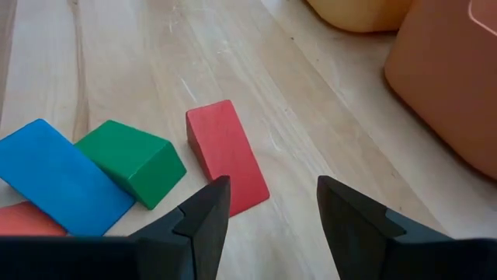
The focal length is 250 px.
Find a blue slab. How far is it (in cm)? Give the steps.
Position in the image: (47, 169)
Opposite edges: (7, 136), (112, 224)
Size in the image = √((112 − 7)² + (224 − 136)²) = 137 px
Real size ≈ 6.3 cm
Distance from the camera = focal length × real size ÷ size in the image = 250 × 6.3 ÷ 137 = 11.5 cm
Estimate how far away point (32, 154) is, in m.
0.120
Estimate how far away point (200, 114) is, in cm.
14.7
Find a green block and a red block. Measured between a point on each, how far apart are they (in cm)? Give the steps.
Green block: at (135, 155), depth ≈ 13.0 cm
Red block: at (218, 141), depth ≈ 14.7 cm
Gap in the image plane ≈ 4.2 cm
Depth gap = 14.7 − 13.0 = 1.7 cm
Total distance = √(gap in the image plane² + depth gap²) = √(4.2² + 1.7²) = 4.5 cm
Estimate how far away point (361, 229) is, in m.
0.070
